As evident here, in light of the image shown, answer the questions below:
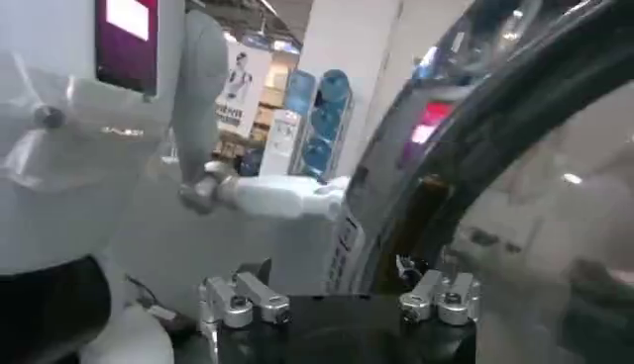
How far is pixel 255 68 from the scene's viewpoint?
5.401 feet
